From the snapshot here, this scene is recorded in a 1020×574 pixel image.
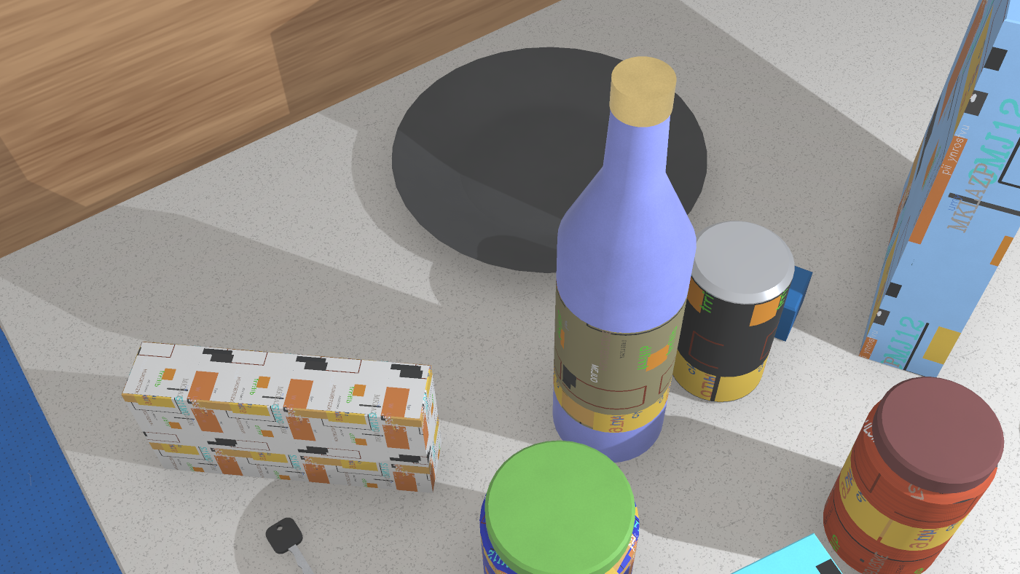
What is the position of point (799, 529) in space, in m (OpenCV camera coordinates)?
(0.184, 0.154, 0.675)

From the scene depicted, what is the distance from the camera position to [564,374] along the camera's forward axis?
0.654 m

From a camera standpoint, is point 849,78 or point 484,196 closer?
point 484,196

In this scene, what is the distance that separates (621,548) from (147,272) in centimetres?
44.4

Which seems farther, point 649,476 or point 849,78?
point 849,78

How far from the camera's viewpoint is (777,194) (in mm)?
850

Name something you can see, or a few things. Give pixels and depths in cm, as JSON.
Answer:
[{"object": "jar", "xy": [912, 476], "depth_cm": 55.9}, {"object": "can", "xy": [731, 309], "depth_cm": 64.5}]

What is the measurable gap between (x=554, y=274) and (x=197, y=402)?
0.290 meters

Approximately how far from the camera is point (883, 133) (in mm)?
890

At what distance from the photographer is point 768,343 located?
0.689m

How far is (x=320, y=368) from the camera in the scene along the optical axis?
64.3 cm

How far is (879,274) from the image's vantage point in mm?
799

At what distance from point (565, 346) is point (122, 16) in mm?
426

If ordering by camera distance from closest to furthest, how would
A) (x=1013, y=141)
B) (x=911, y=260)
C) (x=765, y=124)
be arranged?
1. (x=1013, y=141)
2. (x=911, y=260)
3. (x=765, y=124)

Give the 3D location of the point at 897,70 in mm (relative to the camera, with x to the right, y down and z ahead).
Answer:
(342, -191, 938)

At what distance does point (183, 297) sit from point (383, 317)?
15.4 cm

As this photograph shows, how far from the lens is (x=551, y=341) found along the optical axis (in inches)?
30.19

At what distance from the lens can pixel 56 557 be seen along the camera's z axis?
5.153ft
